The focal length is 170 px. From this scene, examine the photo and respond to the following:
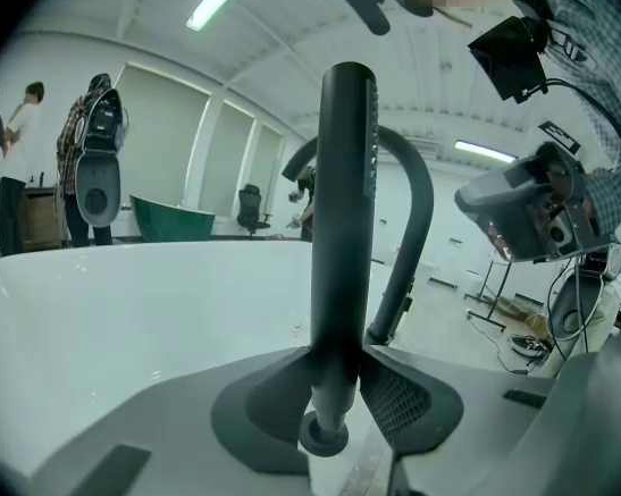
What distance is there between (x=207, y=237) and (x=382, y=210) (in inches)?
153.89

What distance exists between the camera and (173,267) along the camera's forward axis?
532 mm

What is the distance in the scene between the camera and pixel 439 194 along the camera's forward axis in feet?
10.886

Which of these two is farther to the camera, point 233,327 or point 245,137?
point 245,137

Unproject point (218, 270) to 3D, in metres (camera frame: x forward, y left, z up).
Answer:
(0.688, 0.392, -0.092)

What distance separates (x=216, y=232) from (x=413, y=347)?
12.081 ft

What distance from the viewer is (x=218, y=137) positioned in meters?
2.815

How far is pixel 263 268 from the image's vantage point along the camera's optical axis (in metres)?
0.901

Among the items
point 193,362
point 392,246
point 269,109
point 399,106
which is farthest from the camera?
point 392,246

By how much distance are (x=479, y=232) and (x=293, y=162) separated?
15.255ft

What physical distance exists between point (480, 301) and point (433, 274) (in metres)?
1.273

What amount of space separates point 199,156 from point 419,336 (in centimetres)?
423.9

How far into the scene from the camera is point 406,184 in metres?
3.735

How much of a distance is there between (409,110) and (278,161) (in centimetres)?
300.4

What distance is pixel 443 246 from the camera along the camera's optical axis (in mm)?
3344

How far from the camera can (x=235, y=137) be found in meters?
3.077

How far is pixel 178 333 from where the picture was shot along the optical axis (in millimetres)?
539

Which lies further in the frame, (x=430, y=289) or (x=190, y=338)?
(x=430, y=289)

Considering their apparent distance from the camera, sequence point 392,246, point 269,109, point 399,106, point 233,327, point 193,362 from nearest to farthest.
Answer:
1. point 193,362
2. point 233,327
3. point 399,106
4. point 269,109
5. point 392,246

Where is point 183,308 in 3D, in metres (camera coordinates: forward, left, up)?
(0.560, 0.489, -0.220)

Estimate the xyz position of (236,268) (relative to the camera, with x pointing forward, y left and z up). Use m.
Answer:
(0.762, 0.341, -0.091)

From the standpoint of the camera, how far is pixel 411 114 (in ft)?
7.452

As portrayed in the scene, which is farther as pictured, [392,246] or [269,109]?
[392,246]
